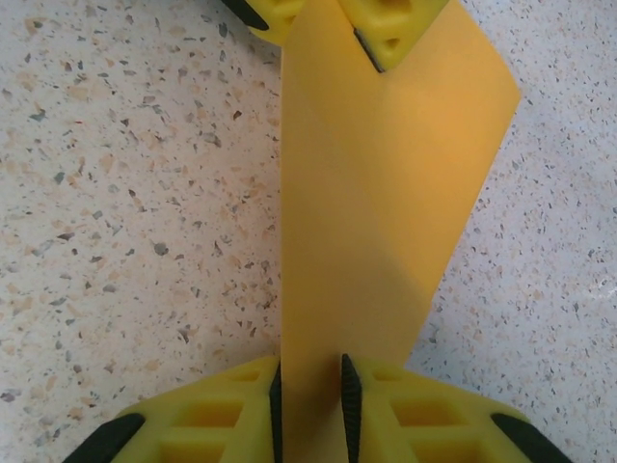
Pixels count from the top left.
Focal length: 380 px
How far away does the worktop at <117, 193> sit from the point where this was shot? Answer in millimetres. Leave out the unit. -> 102
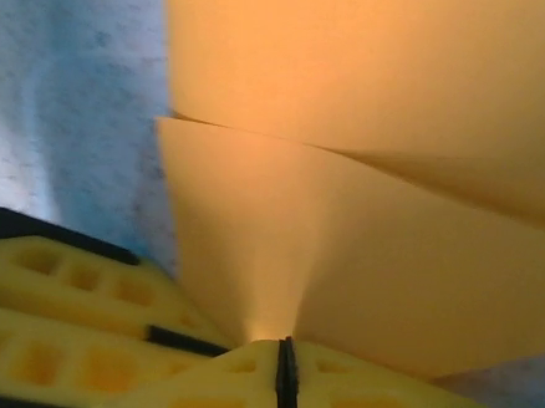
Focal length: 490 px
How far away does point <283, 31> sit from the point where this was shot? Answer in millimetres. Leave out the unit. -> 84
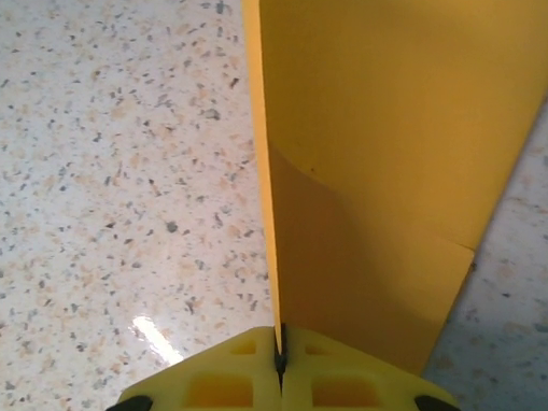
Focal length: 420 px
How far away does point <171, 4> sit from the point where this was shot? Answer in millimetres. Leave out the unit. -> 147
